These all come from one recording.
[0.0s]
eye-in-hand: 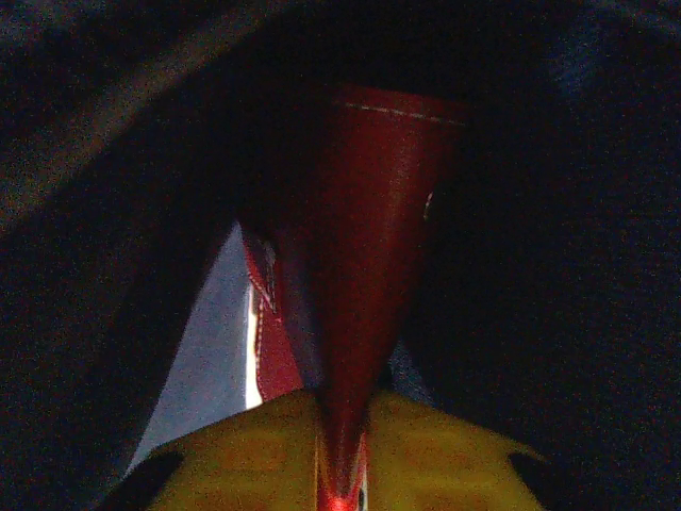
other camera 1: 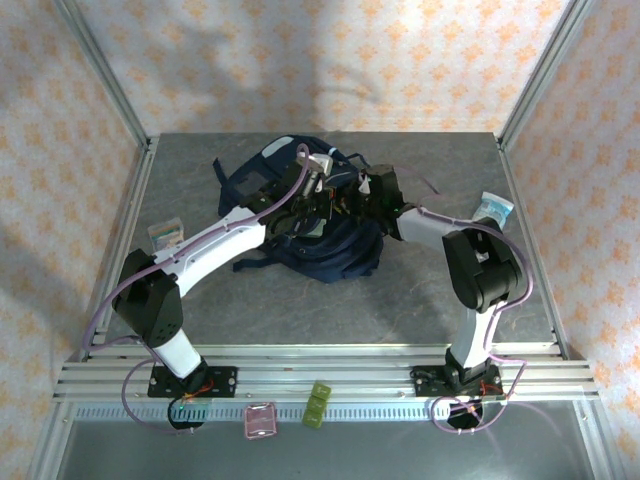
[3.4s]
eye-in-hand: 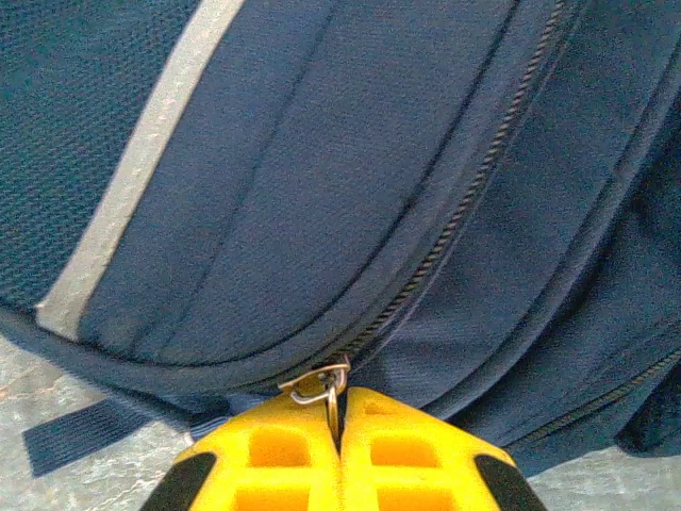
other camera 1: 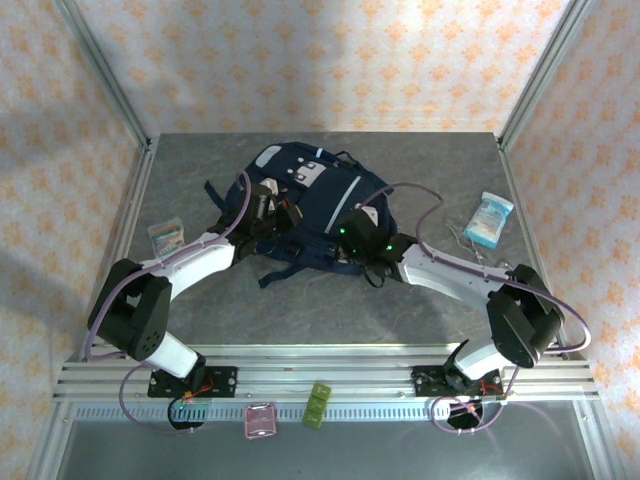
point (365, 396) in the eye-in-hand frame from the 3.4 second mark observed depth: 3 in
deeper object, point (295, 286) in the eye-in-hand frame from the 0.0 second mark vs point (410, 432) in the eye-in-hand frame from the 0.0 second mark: point (295, 286) in the eye-in-hand frame from the 0.0 second mark
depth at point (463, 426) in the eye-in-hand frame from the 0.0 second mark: 3 in
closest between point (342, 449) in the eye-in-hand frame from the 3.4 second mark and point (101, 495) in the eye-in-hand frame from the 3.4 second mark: point (342, 449) in the eye-in-hand frame from the 3.4 second mark
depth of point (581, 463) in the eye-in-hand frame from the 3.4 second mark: 6 in
